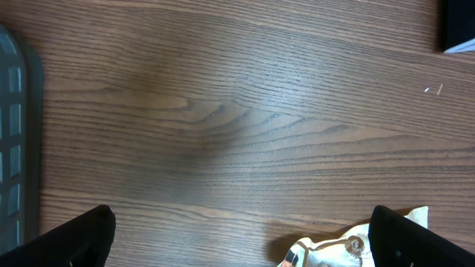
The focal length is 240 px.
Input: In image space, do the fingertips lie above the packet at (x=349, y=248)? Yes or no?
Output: Yes.
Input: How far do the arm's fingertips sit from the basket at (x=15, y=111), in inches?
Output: 8.7 inches from the fingertips.
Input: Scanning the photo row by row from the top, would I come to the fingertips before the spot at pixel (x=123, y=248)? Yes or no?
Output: Yes.
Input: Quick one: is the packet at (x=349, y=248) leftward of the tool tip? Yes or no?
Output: no
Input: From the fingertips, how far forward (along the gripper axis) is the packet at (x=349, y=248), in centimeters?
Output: 14.3 centimeters forward.
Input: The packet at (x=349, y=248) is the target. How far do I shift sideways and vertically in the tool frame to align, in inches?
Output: The gripper should go 5.7 inches right and 7.8 inches down.
